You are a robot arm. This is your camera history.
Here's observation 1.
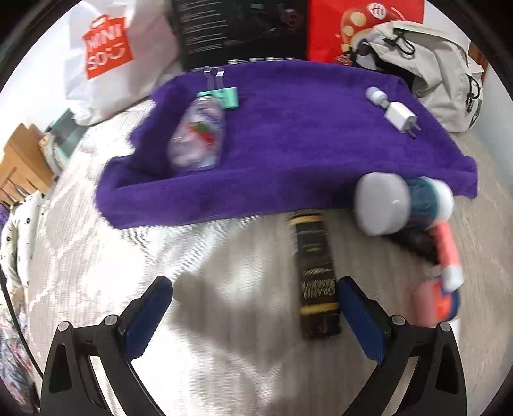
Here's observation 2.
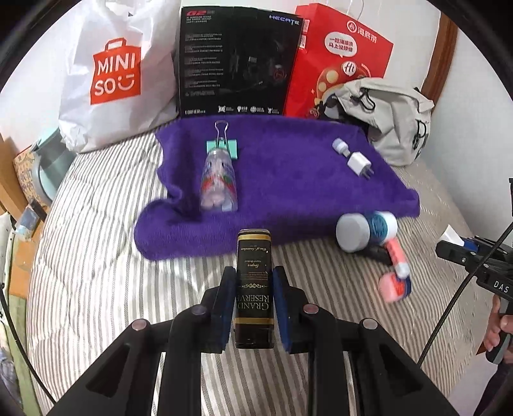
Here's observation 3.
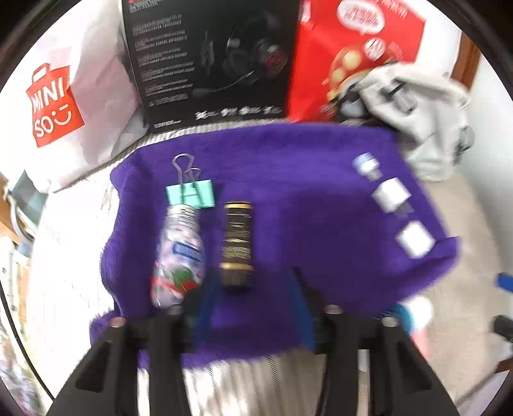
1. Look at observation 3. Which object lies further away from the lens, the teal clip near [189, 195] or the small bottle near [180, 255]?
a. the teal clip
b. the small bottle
a
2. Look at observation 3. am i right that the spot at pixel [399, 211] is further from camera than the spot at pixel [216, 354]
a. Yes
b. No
a
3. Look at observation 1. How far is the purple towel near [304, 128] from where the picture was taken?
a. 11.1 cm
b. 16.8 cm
b
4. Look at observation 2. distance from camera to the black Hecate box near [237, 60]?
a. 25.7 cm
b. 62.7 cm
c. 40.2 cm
a
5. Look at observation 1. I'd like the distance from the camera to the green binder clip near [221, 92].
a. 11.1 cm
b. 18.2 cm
b
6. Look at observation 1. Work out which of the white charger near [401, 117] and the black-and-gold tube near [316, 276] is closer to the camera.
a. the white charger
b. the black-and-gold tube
b
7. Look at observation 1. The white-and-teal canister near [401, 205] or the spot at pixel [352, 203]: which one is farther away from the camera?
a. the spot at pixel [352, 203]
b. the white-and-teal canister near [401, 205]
a
